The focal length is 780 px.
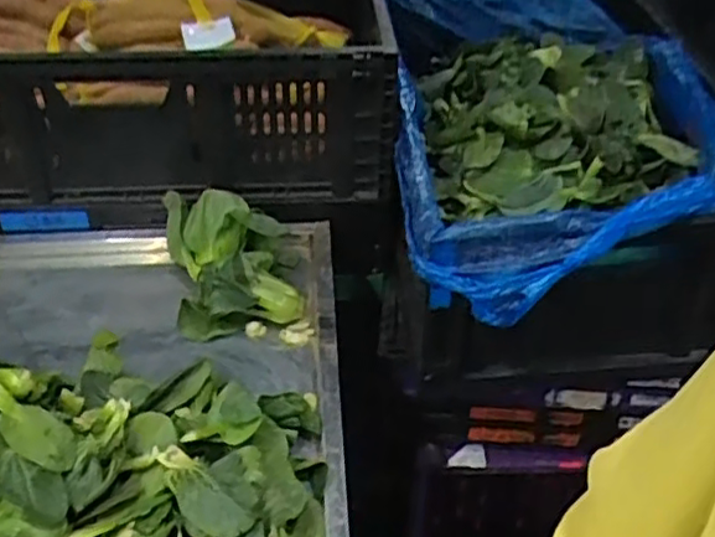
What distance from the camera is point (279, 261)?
885mm

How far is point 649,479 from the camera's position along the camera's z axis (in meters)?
0.30

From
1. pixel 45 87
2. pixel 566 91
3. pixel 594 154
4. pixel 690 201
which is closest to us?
pixel 690 201

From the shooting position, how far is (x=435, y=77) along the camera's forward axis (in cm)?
103.8

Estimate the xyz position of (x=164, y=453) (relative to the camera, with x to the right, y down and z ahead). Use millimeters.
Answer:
(-156, 149, 629)

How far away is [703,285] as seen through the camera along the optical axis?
80.5 centimetres

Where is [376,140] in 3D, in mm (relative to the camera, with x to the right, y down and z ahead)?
(20, -140, 864)

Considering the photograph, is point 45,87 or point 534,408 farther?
point 534,408

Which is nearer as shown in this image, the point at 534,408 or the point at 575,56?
the point at 534,408

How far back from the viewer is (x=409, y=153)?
0.81 metres

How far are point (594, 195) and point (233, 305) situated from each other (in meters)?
0.41

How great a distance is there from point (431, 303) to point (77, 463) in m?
0.36

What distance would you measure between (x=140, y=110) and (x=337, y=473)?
1.435 ft

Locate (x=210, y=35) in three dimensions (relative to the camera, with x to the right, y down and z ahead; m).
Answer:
(-0.175, -0.277, 0.933)

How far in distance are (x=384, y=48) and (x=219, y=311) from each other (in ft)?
1.03

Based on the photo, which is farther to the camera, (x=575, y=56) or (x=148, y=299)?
(x=575, y=56)

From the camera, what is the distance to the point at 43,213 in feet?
2.90

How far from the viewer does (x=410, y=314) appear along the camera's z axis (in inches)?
36.92

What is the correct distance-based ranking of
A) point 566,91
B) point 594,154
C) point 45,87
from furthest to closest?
point 566,91 > point 594,154 > point 45,87

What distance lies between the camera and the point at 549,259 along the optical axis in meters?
0.72

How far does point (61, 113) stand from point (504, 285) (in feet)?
1.62

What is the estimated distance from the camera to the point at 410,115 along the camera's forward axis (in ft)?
2.81

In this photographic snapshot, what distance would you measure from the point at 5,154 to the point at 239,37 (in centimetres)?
29.4
